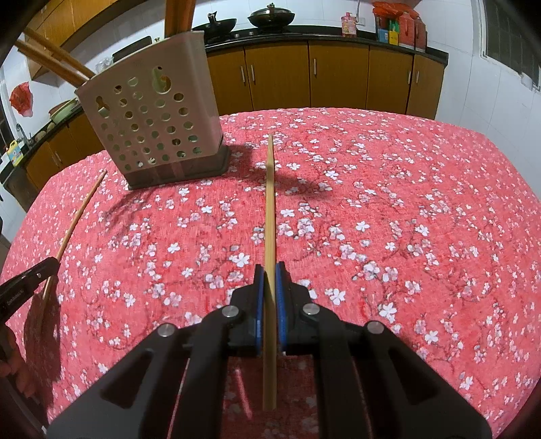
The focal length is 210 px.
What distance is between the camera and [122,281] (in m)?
0.133

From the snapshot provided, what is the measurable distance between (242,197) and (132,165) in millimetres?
136

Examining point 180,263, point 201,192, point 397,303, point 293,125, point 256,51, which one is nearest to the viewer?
point 397,303

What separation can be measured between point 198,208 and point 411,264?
179 mm

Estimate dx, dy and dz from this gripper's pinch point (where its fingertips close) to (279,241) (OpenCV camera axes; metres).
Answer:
(0.006, -0.021, 0.017)

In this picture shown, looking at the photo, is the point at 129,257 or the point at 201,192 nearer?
the point at 129,257

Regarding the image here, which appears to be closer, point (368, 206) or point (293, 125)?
point (368, 206)

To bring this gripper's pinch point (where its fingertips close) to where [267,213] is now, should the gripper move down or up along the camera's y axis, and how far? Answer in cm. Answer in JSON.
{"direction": "up", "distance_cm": 4.1}

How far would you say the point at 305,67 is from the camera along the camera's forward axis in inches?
39.66

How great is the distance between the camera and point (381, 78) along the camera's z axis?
103.1 centimetres

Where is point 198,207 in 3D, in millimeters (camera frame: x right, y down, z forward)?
(-63, -12, 177)

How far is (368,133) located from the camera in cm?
24.3

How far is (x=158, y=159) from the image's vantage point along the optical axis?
0.610 feet

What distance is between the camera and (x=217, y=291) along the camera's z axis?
126mm

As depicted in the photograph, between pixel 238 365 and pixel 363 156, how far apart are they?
8.91 inches

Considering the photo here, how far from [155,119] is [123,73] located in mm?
57

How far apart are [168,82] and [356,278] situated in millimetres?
204

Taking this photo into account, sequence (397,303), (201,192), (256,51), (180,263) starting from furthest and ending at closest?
(256,51), (201,192), (180,263), (397,303)

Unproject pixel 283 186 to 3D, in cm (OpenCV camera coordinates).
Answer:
(1.2, -3.0, 18.4)

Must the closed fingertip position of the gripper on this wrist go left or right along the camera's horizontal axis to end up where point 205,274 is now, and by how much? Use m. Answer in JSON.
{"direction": "left", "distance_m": 0.045}

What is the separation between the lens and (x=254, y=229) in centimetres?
15.6

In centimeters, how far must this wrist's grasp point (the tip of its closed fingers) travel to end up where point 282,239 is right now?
3.0

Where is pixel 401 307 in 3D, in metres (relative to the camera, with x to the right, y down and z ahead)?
(0.084, 0.055, 0.104)

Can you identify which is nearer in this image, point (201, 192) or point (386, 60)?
point (201, 192)

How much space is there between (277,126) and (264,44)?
108.3cm

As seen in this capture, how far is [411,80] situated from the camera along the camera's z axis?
3.287 feet

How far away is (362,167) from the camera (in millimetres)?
194
